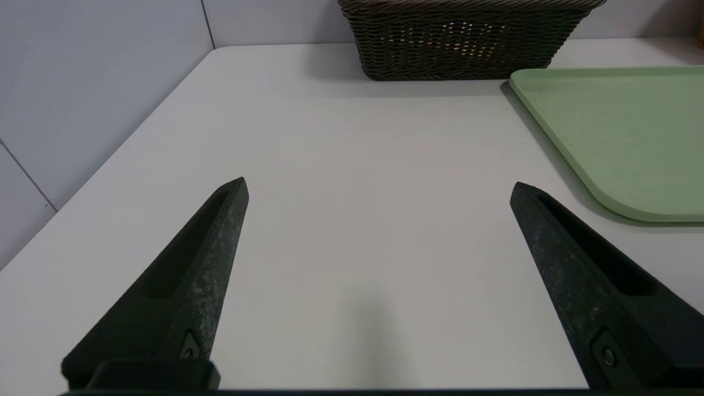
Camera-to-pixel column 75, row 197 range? Pixel column 75, row 197 sits about 29.9 cm away.
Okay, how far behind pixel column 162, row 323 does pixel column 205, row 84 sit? Pixel column 205, row 84 is 40.6 cm farther back.
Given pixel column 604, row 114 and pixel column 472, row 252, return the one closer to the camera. Pretty sure it's pixel column 472, row 252.
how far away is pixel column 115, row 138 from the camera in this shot Roughly 36.3 cm from the viewpoint.
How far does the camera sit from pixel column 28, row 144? 26.7 cm or so.
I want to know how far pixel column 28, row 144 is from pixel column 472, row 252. Around 33.8 cm, point to point.
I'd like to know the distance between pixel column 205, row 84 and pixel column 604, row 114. roughly 47.8 cm
